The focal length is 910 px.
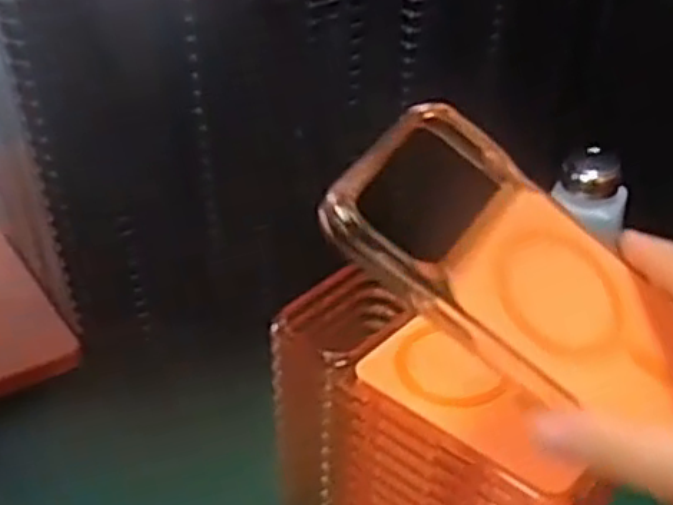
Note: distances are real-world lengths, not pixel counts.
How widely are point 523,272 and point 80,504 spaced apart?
372 millimetres

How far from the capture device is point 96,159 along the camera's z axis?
1.902 ft

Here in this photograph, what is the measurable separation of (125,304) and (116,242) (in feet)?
0.13

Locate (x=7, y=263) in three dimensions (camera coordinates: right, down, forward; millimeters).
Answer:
(-235, 12, 723)

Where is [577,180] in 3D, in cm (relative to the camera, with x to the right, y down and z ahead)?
(16.2, -4.8, 59.7)

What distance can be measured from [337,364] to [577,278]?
13.3 cm

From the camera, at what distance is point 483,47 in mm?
709

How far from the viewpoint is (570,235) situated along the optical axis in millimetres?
332

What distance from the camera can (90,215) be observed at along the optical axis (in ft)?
1.94

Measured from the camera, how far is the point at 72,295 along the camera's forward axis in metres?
0.61

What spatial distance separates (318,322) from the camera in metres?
0.42

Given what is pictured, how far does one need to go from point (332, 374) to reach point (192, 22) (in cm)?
23.1

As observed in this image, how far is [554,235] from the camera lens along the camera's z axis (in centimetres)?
33.0

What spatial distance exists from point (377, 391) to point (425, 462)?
38 mm

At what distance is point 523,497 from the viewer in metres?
0.36

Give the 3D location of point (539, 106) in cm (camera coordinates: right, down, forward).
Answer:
(16.7, -11.8, 73.9)

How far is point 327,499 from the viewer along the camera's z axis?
46.6 centimetres
